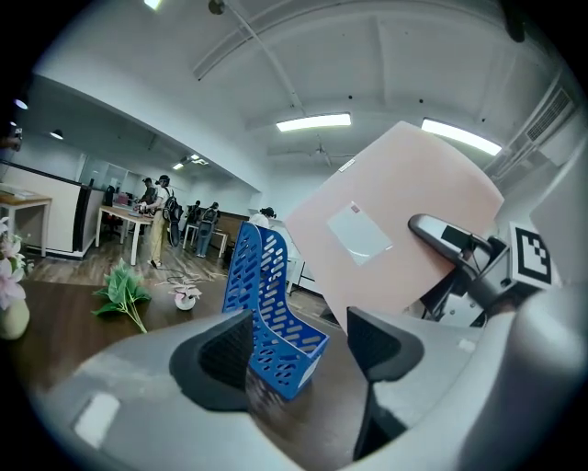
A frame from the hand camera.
**Question:** What's the distance to point (322, 251) from the camera position? Measure in metres. Just the number.
**Answer:** 0.22

**Question:** What's the camera depth reading for point (235, 278)? Measure in metres. Just the number.
**Answer:** 0.30

**Question:** How far does point (208, 279) lie from the point of view of this shot? Measure in metres. Just the number.
**Answer:** 2.14

**Question:** Point (240, 196) — depth? Measure in metres. Just the number.
**Answer:** 3.87

**Question:** In terms of distance to the camera, which is greater: point (354, 299) or point (371, 142)?
**Answer:** point (371, 142)

**Question:** Point (192, 195) is how far from the camera? Measure in metres. Just the number.
**Answer:** 4.70

